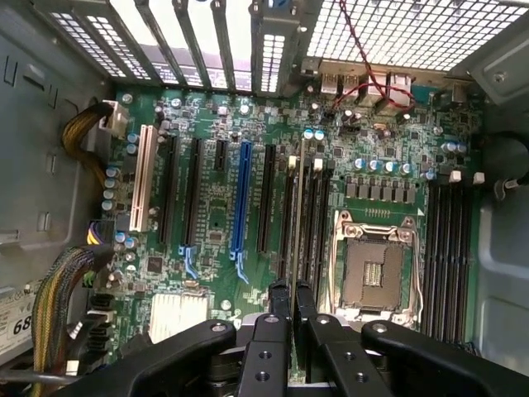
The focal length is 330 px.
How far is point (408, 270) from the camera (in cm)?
27.6
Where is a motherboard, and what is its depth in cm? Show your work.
Position in the image: (234, 194)
Endpoints: (100, 220), (426, 219)
Apparent size = √((426 - 100)² + (220 - 219)²) = 326 px
Actual size ≈ 26.8 cm
Depth = focal length · actual size / apparent size = 330 · 26.8 / 326 = 27.1 cm
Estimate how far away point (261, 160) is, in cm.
27.8
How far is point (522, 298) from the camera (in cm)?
23.3
